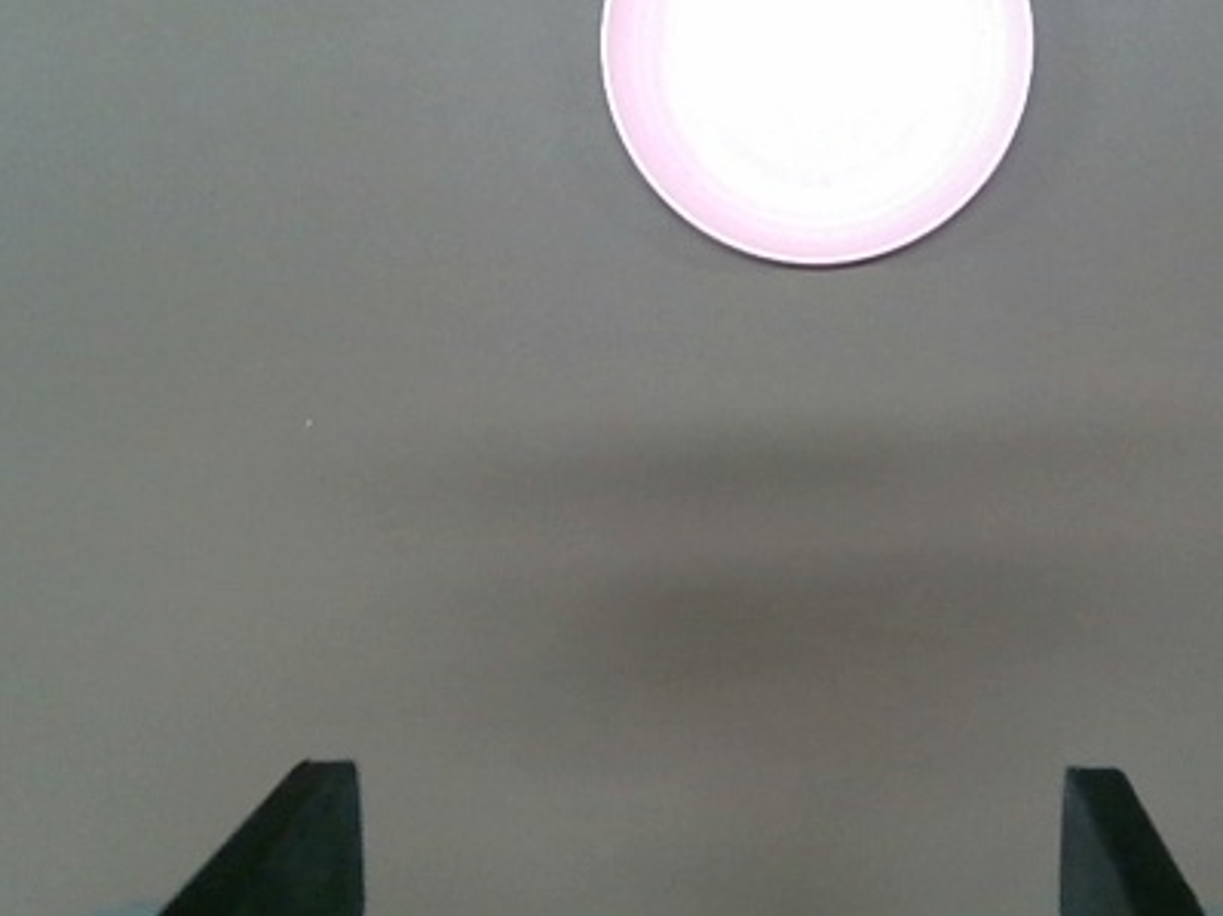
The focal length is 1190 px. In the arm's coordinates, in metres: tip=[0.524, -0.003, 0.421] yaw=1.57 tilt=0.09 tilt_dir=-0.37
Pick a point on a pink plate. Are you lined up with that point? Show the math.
Pink plate: at (819, 22)
Spot straight below the gripper: (799, 319)
Error right in the image ≈ 0.012 m
Error up in the image ≈ 0.140 m
Image right, in the arm's axes = (cos(yaw), sin(yaw)) = (cos(1.57), sin(1.57)) = (0.001, 1.000)
Image up, in the arm's axes = (-sin(yaw), cos(yaw)) = (-1.000, 0.001)
Move = error right × image right + error up × image up = 0.012 × (0.001, 1.000) + 0.140 × (-1.000, 0.001) = (-0.140, 0.012) m
Target = tip + move = (0.524, -0.003) + (-0.140, 0.012) = (0.384, 0.009) m
Length of the move = √((-0.140)² + 0.012²) = 0.141 m
Lined up (within 0.02 m)? 0.141 ≥ 0.02, so no
